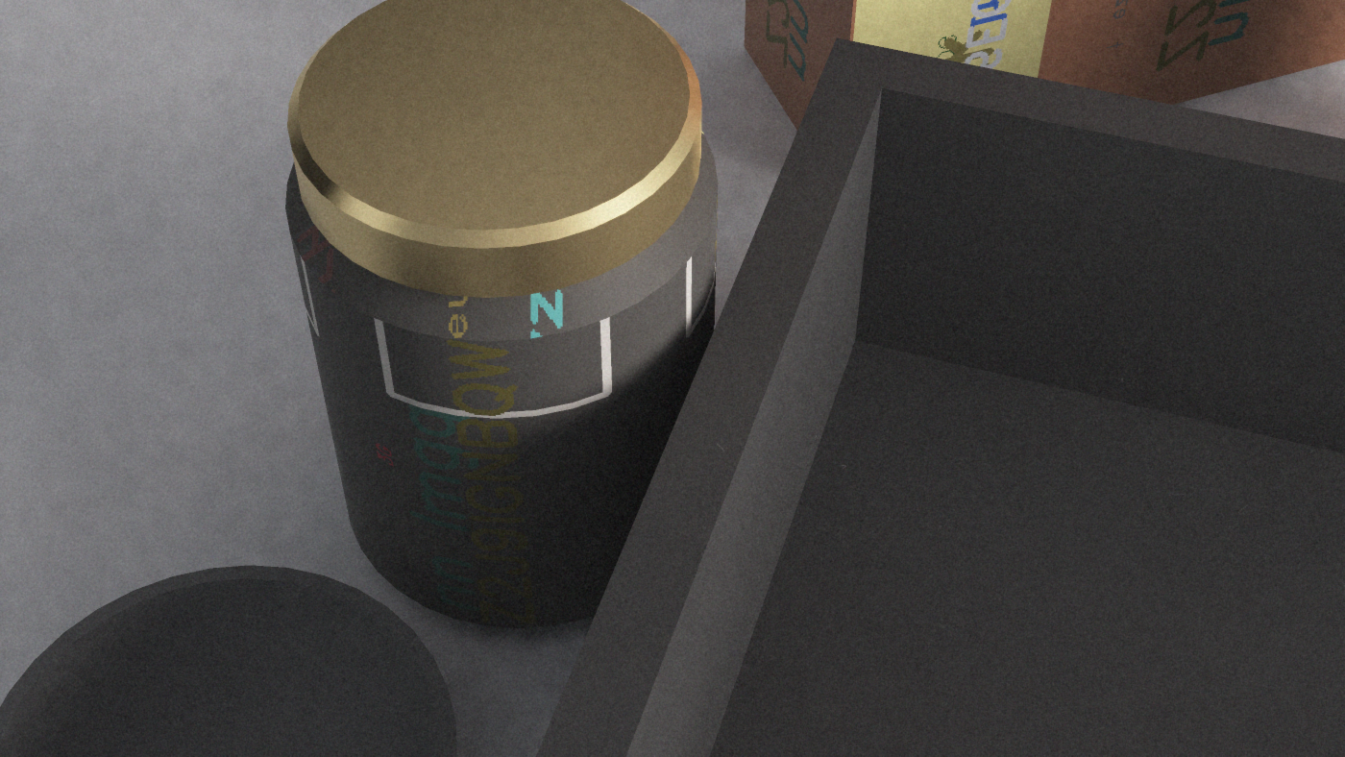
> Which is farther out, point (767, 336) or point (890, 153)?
Point (890, 153)
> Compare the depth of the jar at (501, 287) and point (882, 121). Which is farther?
Point (882, 121)
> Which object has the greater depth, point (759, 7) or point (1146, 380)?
Point (759, 7)
